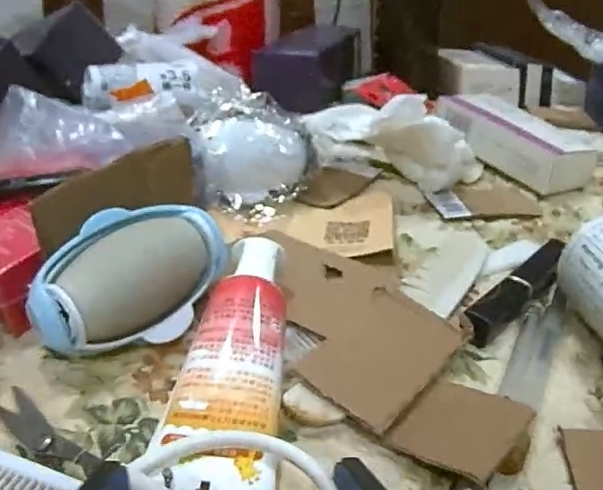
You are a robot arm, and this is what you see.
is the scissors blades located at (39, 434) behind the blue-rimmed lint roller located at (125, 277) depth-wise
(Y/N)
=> N
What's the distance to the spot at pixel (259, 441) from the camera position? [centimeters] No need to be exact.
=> approximately 17 centimeters
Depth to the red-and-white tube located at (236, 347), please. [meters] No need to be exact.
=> approximately 0.21 meters
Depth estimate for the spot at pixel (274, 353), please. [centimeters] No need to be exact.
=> approximately 21 centimeters
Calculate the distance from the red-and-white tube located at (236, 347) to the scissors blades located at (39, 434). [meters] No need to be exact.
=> approximately 0.07 meters
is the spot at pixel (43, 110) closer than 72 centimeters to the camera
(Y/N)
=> Y
